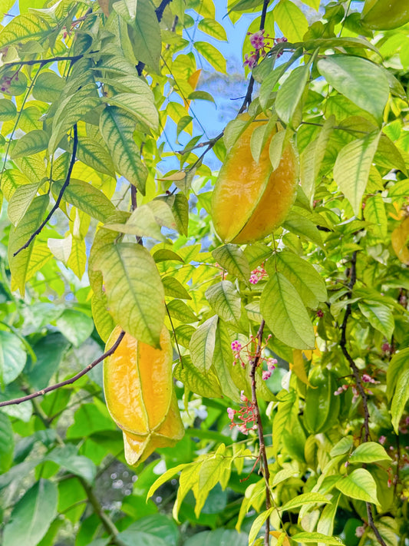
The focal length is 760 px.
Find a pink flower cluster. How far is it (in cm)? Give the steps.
Pixel: (260, 47)
Opposite edges: (244, 65), (270, 36)
Span in pixels = sqrt((270 - 244)^2 + (65 - 36)^2) = 39 px
Actual span ≈ 3.9 cm
Distance = focal length * actual span / span in pixels = 760 * 3.9 / 39 = 76.0 cm
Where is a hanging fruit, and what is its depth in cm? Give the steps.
Pixel: (142, 394)
Opposite edges: (119, 326), (150, 454)
Span in pixels = sqrt((150 - 119)^2 + (454 - 326)^2) = 132 px
Actual span ≈ 10.0 cm
Distance = focal length * actual span / span in pixels = 760 * 10.0 / 132 = 57.6 cm
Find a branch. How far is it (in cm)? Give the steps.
Pixel: (59, 194)
Opposite edges: (16, 254), (76, 124)
Span in pixels = sqrt((76 - 16)^2 + (254 - 124)^2) = 143 px
Actual span ≈ 11.6 cm
Distance = focal length * actual span / span in pixels = 760 * 11.6 / 143 = 61.7 cm
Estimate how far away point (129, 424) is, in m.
0.568
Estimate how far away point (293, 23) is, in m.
0.822
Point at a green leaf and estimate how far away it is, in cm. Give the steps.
Pixel: (130, 286)
Opposite edges: (105, 230), (157, 345)
Span in pixels = sqrt((157 - 105)^2 + (345 - 230)^2) = 126 px
Actual span ≈ 8.1 cm
Distance = focal length * actual span / span in pixels = 760 * 8.1 / 126 = 48.9 cm
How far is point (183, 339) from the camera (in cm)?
72.0
